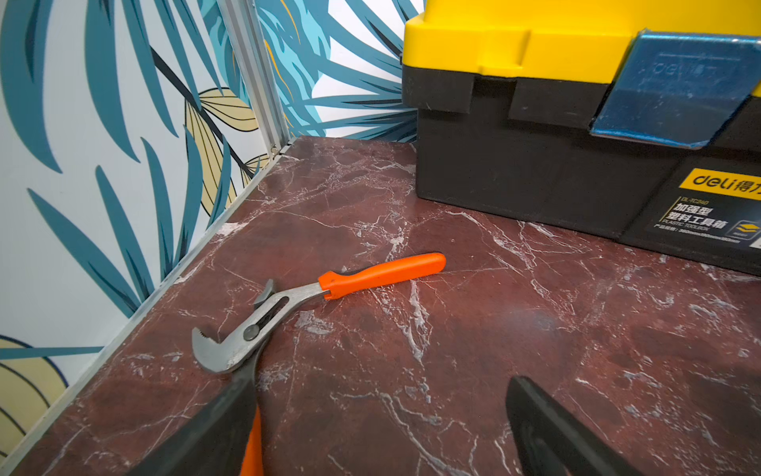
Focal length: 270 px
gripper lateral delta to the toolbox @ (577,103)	Right: 5.4 inches.
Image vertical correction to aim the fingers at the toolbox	Up.
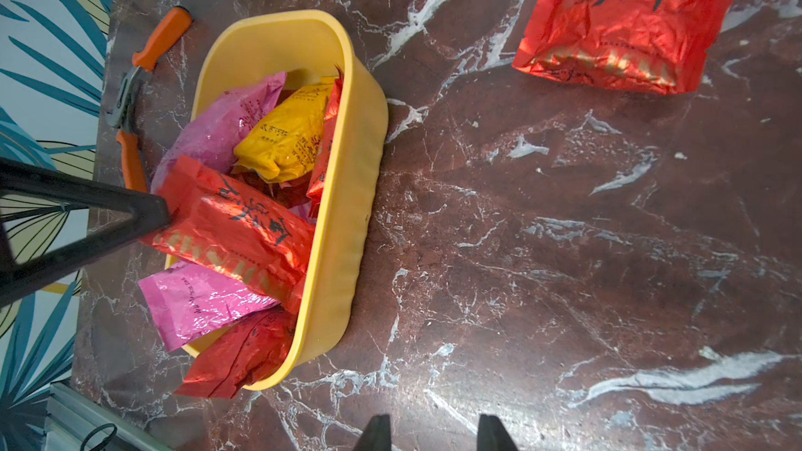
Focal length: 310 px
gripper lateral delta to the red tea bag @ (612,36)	Right: 3.7 inches.
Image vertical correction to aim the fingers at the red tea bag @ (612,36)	Up.
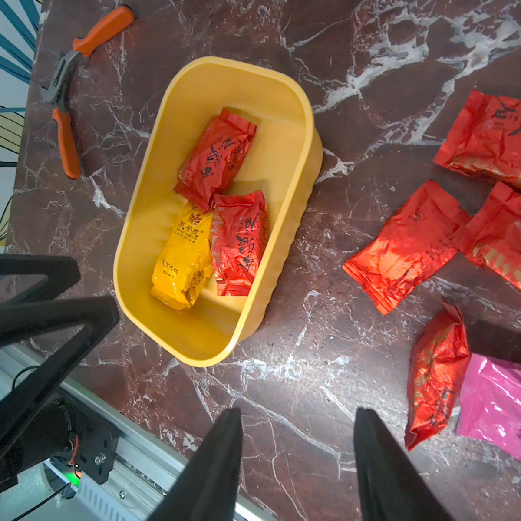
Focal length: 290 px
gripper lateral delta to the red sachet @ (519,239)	Right: 6.0 inches.
